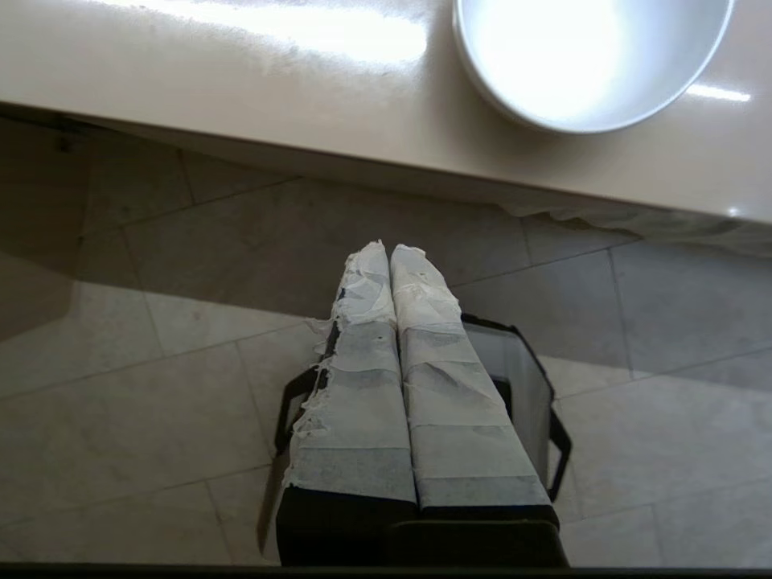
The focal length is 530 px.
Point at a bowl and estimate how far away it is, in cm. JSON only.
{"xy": [586, 55], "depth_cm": 26.4}
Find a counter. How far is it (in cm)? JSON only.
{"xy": [151, 55], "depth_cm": 29.0}
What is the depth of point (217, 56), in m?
0.290
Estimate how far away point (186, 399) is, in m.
1.287
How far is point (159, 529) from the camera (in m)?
1.345
